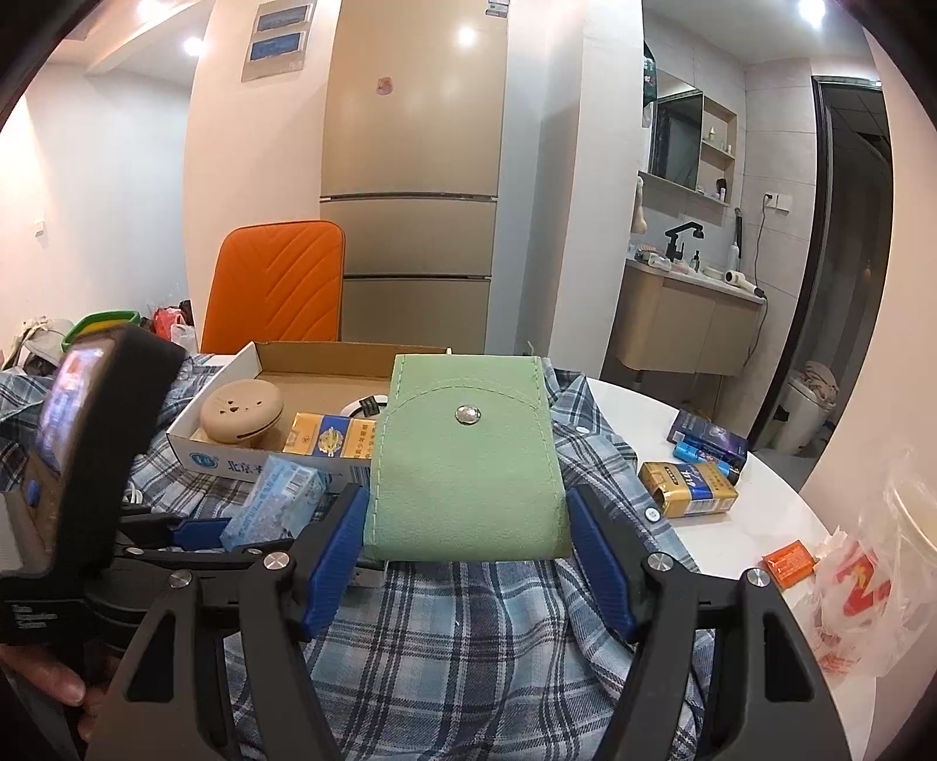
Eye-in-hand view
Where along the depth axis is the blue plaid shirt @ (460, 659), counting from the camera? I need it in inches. 6.0 in
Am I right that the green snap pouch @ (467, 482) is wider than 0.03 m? yes
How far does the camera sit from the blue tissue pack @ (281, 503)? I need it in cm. 18.6 cm
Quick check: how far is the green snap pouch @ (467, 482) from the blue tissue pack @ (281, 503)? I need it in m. 0.132 m
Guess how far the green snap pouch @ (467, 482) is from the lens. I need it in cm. 12.3 cm
